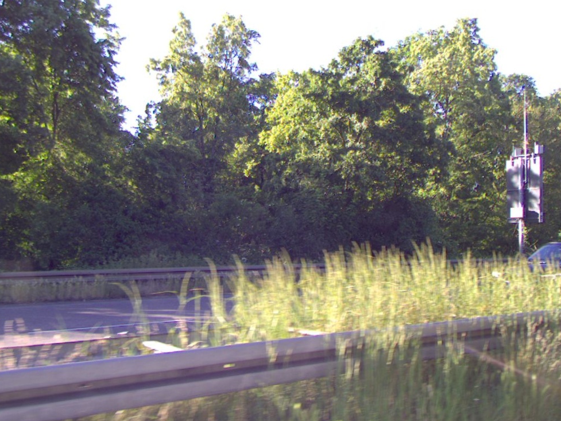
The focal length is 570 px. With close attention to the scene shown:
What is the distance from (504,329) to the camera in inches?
213

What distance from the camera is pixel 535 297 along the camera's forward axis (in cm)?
624

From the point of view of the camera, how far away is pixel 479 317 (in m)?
5.30

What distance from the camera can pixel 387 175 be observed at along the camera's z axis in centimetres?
2634

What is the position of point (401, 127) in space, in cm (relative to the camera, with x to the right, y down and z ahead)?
(524, -354, 2601)

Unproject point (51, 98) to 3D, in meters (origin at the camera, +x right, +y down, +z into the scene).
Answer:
(-8.63, -4.05, 20.44)

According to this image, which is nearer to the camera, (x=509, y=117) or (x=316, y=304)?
(x=316, y=304)

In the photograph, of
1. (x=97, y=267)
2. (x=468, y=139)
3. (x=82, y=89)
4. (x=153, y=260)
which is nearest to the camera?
(x=97, y=267)

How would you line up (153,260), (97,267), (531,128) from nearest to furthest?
(97,267), (153,260), (531,128)

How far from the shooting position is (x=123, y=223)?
1861cm

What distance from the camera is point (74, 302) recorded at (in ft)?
41.3

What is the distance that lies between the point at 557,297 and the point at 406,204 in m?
19.1

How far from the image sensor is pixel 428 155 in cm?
2462

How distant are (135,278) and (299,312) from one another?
11761mm

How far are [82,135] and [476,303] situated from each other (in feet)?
53.5

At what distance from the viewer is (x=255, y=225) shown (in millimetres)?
21626

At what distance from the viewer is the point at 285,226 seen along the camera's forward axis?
2098 cm

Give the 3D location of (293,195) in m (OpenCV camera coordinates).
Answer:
(0.45, -0.57, 22.38)

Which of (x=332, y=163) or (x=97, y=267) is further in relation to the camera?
(x=332, y=163)

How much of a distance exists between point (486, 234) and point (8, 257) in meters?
26.3

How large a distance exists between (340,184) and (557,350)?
20.7 meters

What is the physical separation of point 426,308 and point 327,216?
52.7 feet

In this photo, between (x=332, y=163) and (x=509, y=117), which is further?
(x=509, y=117)
